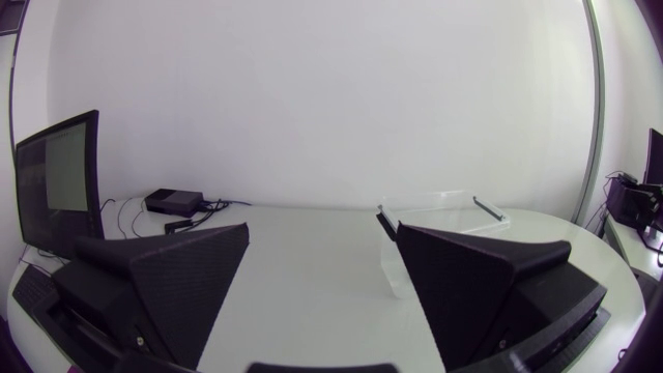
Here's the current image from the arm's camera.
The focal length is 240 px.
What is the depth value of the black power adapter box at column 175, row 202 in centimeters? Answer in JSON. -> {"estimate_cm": 73.1}
